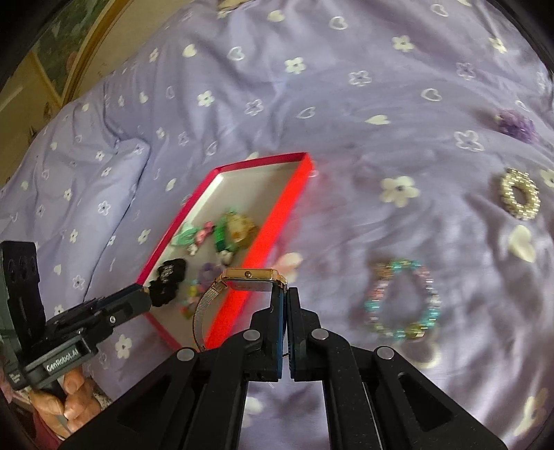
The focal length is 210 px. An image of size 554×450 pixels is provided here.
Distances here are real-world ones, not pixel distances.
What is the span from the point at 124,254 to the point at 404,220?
55.4 centimetres

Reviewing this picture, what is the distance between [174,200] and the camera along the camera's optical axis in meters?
0.43

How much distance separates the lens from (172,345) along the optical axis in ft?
0.60

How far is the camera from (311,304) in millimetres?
173

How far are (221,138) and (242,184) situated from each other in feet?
0.61

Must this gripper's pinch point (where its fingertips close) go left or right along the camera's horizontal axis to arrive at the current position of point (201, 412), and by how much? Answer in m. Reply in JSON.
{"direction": "left", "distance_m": 0.023}

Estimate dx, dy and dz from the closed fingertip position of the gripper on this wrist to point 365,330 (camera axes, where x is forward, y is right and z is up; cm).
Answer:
(1.1, 6.1, -3.3)

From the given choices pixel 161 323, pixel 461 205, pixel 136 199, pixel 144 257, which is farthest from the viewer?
pixel 136 199

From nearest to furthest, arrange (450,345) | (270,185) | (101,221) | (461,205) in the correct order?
(450,345)
(461,205)
(270,185)
(101,221)

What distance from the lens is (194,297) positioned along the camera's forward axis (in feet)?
0.75

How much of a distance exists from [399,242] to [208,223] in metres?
0.25

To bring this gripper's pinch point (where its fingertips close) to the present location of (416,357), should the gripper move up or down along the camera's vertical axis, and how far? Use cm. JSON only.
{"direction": "down", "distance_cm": 4.4}

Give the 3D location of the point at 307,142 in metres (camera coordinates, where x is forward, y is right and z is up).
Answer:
(0.320, 0.042, 0.155)

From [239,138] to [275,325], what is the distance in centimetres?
43.6

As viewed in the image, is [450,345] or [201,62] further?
[201,62]

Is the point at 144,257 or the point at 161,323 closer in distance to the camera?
the point at 161,323

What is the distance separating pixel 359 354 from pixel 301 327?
27 mm

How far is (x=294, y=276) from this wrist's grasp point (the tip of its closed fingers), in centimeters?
7.0

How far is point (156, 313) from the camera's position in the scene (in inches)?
10.00

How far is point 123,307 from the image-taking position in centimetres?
12.8

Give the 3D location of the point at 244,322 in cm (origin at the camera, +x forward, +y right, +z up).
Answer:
(18.7, -3.5, -8.0)

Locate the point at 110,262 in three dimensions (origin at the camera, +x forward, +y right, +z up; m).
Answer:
(0.430, -0.455, -0.065)

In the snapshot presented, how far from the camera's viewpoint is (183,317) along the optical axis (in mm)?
231

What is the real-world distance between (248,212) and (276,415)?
0.818ft

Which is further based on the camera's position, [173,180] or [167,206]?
[173,180]

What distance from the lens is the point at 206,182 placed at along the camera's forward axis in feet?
1.26

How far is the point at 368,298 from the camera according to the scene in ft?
0.51
